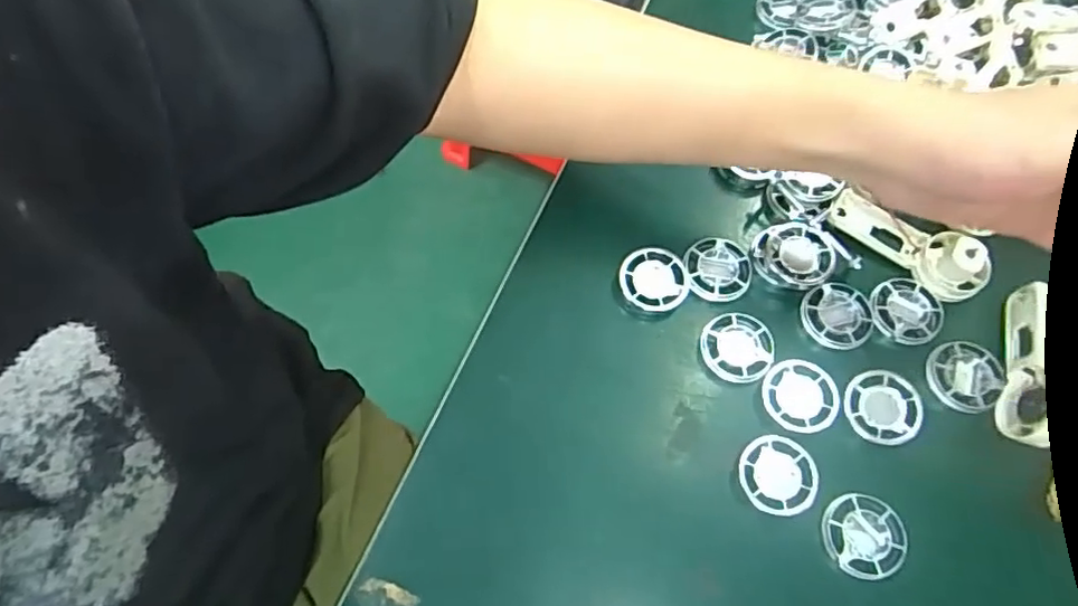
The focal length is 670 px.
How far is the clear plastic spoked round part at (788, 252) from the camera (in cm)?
38.5
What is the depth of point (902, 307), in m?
0.375
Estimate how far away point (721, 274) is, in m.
0.384
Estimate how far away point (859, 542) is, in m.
0.325
